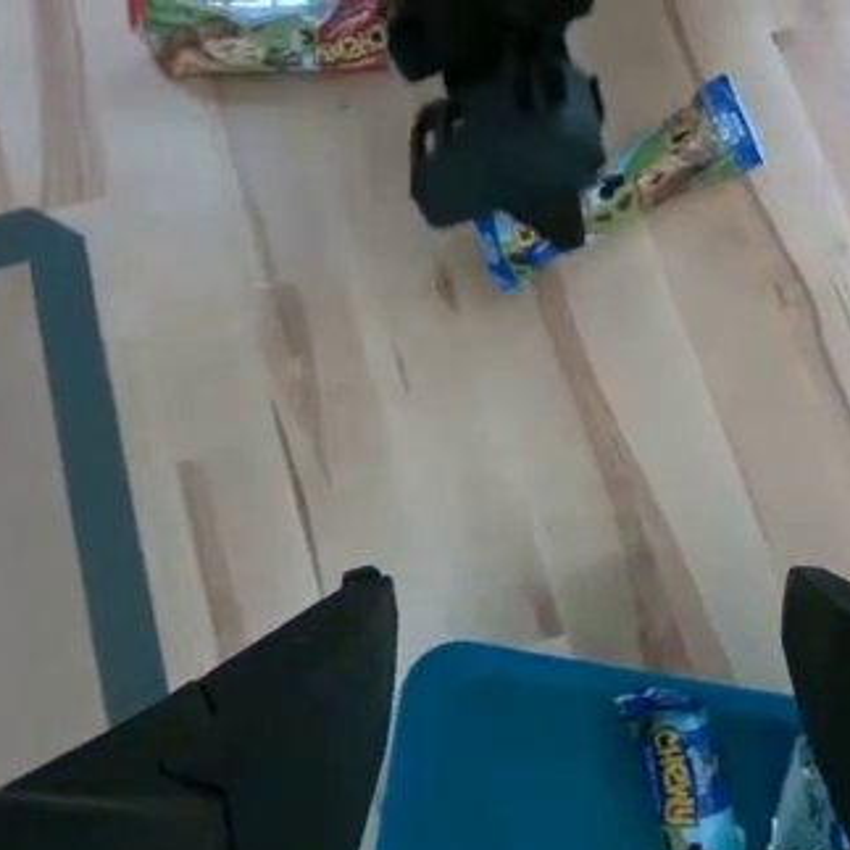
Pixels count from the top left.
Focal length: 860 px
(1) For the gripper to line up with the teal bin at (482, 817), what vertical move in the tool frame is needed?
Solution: Down: 7.0 in.
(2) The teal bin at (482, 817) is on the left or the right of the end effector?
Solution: Left.
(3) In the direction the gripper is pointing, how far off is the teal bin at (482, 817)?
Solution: Approx. 6.3 in.
